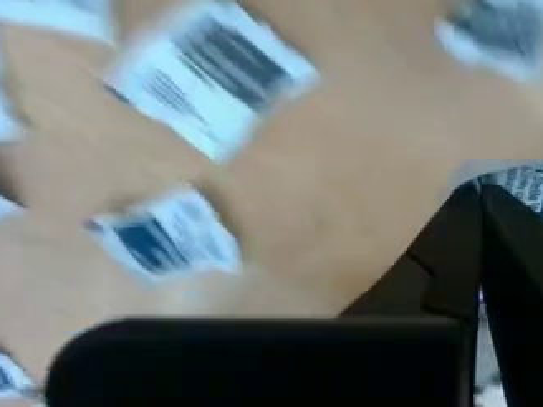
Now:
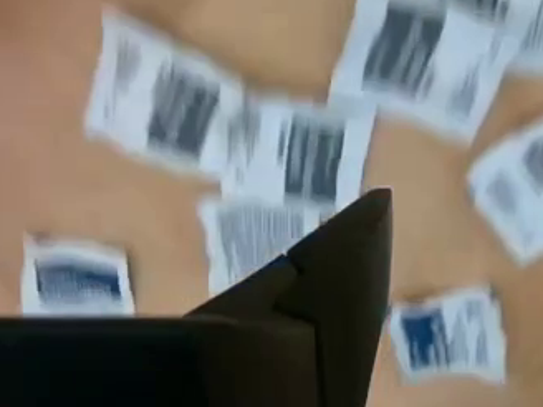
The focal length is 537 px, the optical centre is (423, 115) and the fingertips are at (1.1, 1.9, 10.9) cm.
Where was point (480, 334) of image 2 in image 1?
[206, 232]
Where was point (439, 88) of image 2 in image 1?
out of view
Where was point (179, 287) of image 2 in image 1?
out of view
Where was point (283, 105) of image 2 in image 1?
out of view
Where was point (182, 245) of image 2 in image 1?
out of view
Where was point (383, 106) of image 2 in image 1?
out of view
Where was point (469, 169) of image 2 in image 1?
[119, 70]
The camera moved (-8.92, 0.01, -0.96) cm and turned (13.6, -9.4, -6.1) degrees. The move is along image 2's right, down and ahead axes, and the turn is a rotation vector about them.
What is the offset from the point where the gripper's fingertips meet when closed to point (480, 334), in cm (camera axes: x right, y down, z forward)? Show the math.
In image 1: (206, 232)
Lens distortion: small
Without the rotation = (206, 232) rotated by (-13.6, 9.4, 6.1) degrees = (273, 344)
Shift in x = 273 - 480 = -207 px
Pixels from centre = 273 - 423 = -150 px
Depth = (focal length * move right - pixels from centre * move ahead) / shift = (537 * (-8.92) - (-150) * (-0.96)) / (-207) = (-4790.04 - 144) / (-207) = -4934.04 / (-207) = 23.8 cm
Right of the camera = (x - centre x) * depth / focal length = (480 - 423) * 23.8 / 537 = 2.5 cm
Down from the camera = (y - centre y) * depth / focal length = (334 - 115) * 23.8 / 537 = 9.7 cm
From the fingertips = (right, down, depth) - fingertips = (2.5, 9.7, 23.8) - (1.1, 1.9, 10.9) = (1.4, 7.8, 12.9) cm
Between the fingers? no
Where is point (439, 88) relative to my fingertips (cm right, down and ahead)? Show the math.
In image 1: out of view, so can't triangulate
Depth ≈ 18.7 cm
Right of the camera = (x - centre x) * depth / focal length = (439 - 423) * 18.7 / 537 = 0.6 cm
Down from the camera = (y - centre y) * depth / focal length = (88 - 115) * 18.7 / 537 = -0.9 cm
From the fingertips = (right, down, depth) - fingertips = (0.6, -0.9, 18.7) - (1.1, 1.9, 10.9) = (-0.5, -2.8, 7.8) cm
Between the fingers? no
